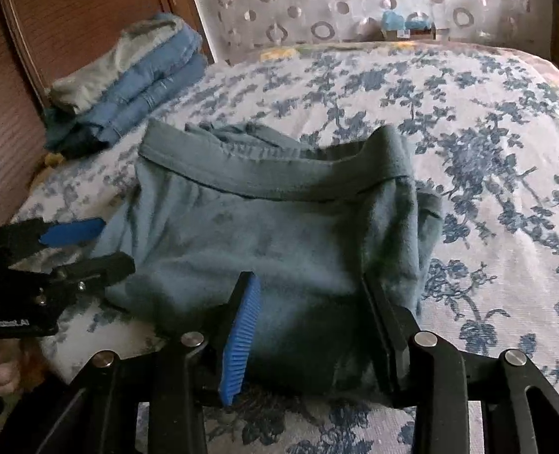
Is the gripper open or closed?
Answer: The gripper is open.
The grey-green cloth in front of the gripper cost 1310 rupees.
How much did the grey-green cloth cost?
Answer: 1310 rupees
how far between the point at (290, 243) and the bed at (535, 214)
Reply in plain English.
Answer: Around 6.1 inches.
Are the camera and the point at (290, 243) less than 3 inches apart?
Answer: nope
how far away is point (367, 396) from the camera in this shot
Reply in plain English.
Answer: Looks like 4.7 inches.
what depth is the bed at (535, 214) at
Reply in plain English.
Answer: Depth: 6.3 inches.
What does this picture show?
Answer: A gripper is in front of a loosely folded grey-green cloth on a pale floral-patterned surface, with a stack of folded fabric behind it.
